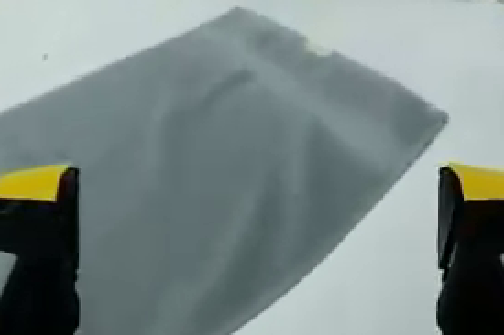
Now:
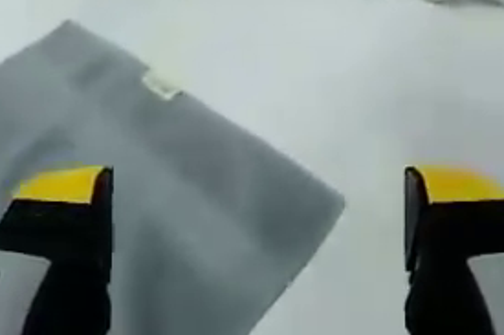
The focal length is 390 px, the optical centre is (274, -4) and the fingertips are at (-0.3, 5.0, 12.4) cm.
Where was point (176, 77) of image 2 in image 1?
[327, 44]
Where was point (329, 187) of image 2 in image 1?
[438, 109]
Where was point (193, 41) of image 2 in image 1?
[338, 23]
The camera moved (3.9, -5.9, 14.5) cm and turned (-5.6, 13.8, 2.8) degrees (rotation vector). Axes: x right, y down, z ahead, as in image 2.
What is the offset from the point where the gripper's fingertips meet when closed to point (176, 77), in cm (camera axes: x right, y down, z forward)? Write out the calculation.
Match in image 1: (327, 44)
Lens distortion: small
Corrected for the turn = (327, 44) rotated by (5.6, -13.8, -2.8) degrees = (234, 5)
Disparity in y = 5 − 77 = -72 px
Pixels from centre = 5 − (-4) = 9 px
Depth = (focal length × move down − pixels from centre × move ahead) ÷ disparity = (390 × (-5.9) − 9 × 14.5) ÷ (-72) = (-2301 − 130.5) ÷ (-72) = -2431.5 ÷ (-72) = 33.8 cm
Right of the camera ≈ -8.8 cm
Down from the camera ≈ 7.3 cm
From the fingertips = (right, down, depth) − fingertips = (-8.8, 7.3, 33.8) − (-0.3, 5.0, 12.4) = (-8.5, 2.3, 21.4) cm
Between the fingers? no
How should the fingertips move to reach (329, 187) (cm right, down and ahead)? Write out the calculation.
Match in image 1: (438, 109)
Lens distortion: significant, but it mostly cancels in the depth
Corrected for the turn = (438, 109) rotated by (5.6, -13.8, -2.8) degrees = (337, 57)
Disparity in y = 57 − 187 = -130 px
Pixels from centre = 57 − (-4) = 61 px
Depth = (focal length × move down − pixels from centre × move ahead) ÷ disparity = (390 × (-5.9) − 61 × 14.5) ÷ (-130) = (-2301 − 884.5) ÷ (-130) = -3185.5 ÷ (-130) = 24.5 cm
Right of the camera ≈ 3.8 cm
Down from the camera ≈ 13.2 cm
From the fingertips = (right, down, depth) − fingertips = (3.8, 13.2, 24.5) − (-0.3, 5.0, 12.4) = (4.1, 8.2, 12.1) cm
Between the fingers? no
